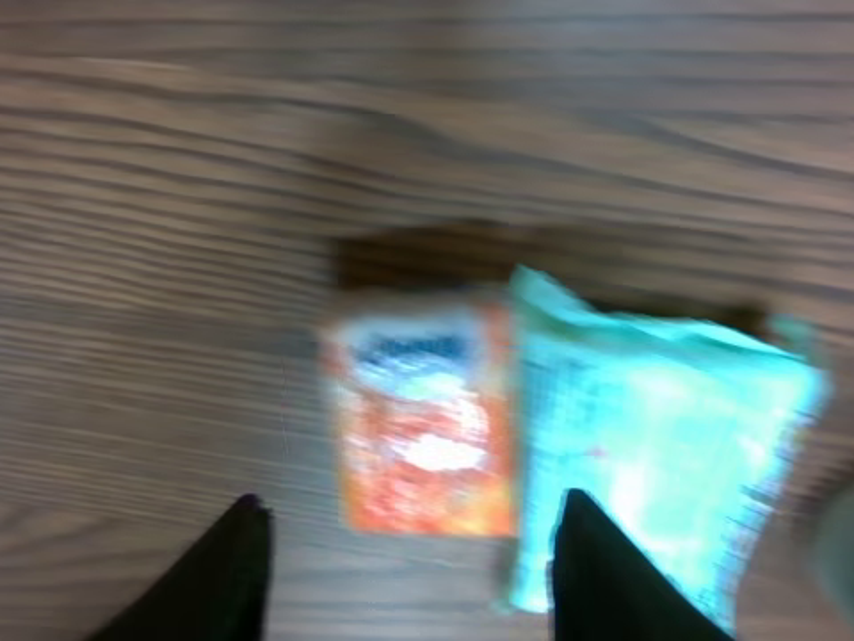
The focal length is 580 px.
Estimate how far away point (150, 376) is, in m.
0.194
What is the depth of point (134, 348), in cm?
19.0
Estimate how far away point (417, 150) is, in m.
0.156
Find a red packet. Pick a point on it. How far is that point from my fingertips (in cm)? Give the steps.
Where the fingertips would meet: pixel (391, 527), depth ≈ 9.5 cm
Red packet: pixel (417, 346), depth ≈ 15.1 cm
Ahead = object depth - fingertip depth = 15.1 - 9.5 = 5.6 cm
Right of the fingertips ≈ 0.6 cm
Down from the fingertips ≈ -2.7 cm
Straight-line distance = √(ahead² + right² + down²) = √(5.6² + 0.6² + (-2.7)²) = 6.2 cm
